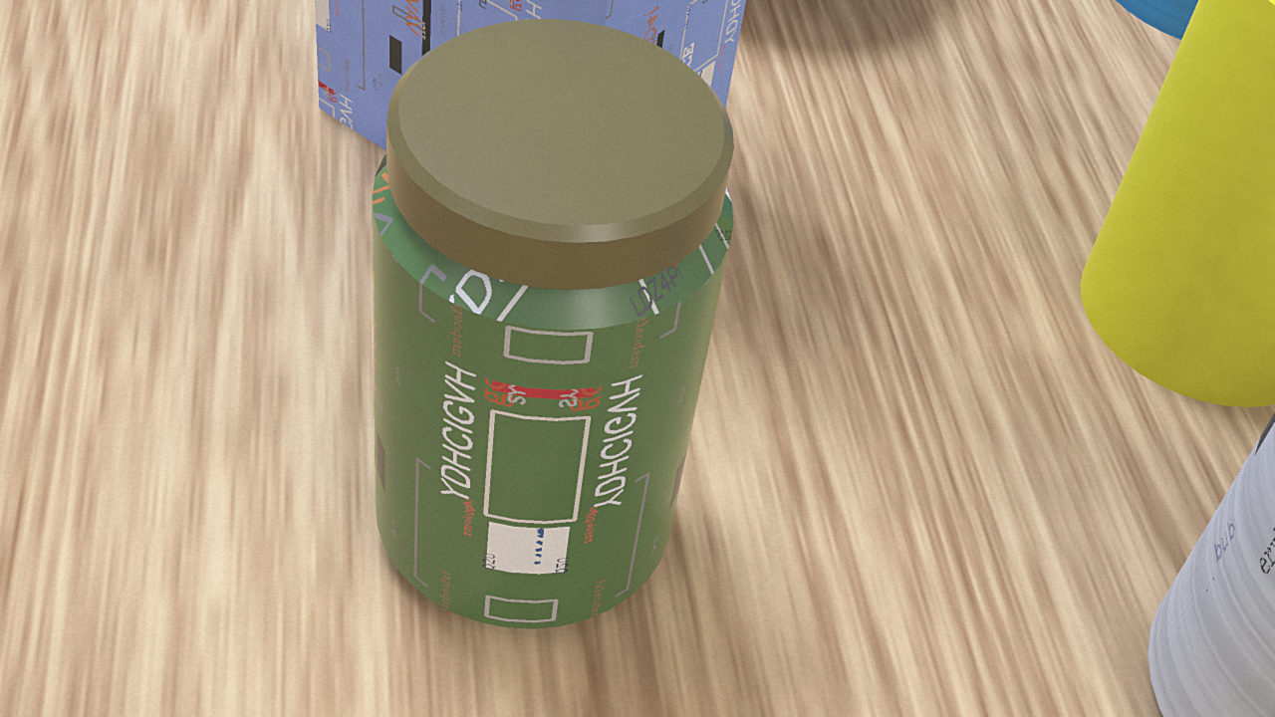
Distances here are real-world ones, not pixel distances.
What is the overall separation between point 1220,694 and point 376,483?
0.181m

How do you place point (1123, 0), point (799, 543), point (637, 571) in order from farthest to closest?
point (1123, 0) → point (799, 543) → point (637, 571)

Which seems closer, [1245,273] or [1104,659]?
[1104,659]

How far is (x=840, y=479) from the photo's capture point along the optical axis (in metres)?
0.393

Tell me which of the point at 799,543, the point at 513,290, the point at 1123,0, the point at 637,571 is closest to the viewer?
the point at 513,290

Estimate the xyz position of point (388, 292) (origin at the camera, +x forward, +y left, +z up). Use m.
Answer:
(0.297, 0.045, 0.012)

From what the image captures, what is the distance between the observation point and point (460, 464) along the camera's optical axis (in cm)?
31.1

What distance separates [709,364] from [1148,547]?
115 millimetres

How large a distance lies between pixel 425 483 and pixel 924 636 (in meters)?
0.120

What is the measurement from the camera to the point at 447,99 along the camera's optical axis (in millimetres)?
288

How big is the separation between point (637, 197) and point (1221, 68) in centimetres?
17.0

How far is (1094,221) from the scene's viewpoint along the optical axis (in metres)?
0.470

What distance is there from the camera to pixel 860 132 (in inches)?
19.16

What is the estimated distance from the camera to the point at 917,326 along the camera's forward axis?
432 millimetres

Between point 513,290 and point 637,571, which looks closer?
point 513,290

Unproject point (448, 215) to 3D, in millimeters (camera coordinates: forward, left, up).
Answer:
(273, 32, 24)

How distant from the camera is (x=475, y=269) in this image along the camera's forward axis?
277 millimetres

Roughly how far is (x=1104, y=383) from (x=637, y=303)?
187 millimetres

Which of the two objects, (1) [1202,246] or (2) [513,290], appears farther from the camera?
(1) [1202,246]

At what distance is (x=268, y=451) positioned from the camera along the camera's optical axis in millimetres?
379

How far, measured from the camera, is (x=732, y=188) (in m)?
0.462

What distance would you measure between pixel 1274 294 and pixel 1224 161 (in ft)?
0.125

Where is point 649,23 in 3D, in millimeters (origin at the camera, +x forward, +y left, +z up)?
(392, -3, 81)
